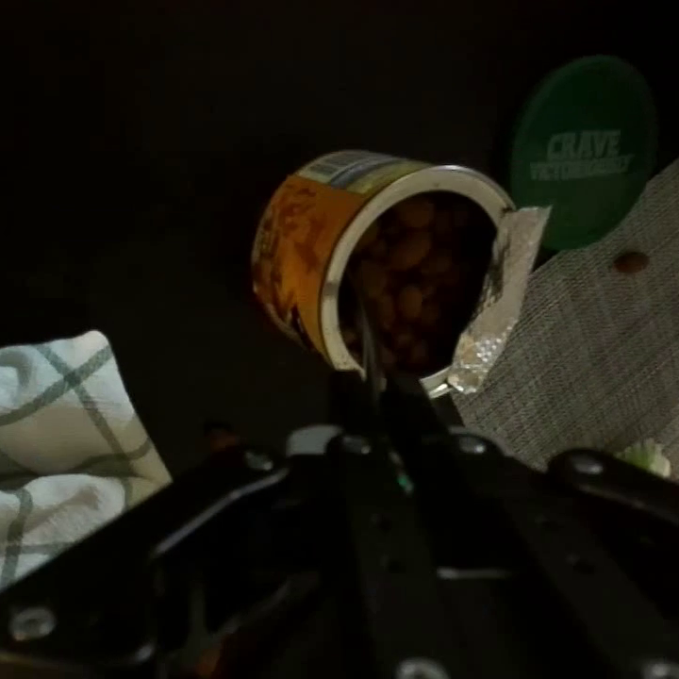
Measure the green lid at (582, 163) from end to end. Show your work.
Actual size ≈ 8.5 cm
Opposite edges: (582, 58), (582, 245)
Size in pixels = 245 − 58 = 187 px
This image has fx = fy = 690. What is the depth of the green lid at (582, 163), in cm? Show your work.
Depth = focal length × actual size ÷ size in pixels = 690 × 8.5 ÷ 187 = 31.4 cm
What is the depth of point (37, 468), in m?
0.241
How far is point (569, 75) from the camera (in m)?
0.302
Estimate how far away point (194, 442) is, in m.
0.298
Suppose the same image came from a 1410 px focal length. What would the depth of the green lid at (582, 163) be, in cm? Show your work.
Depth = focal length × actual size ÷ size in pixels = 1410 × 8.5 ÷ 187 = 64.1 cm
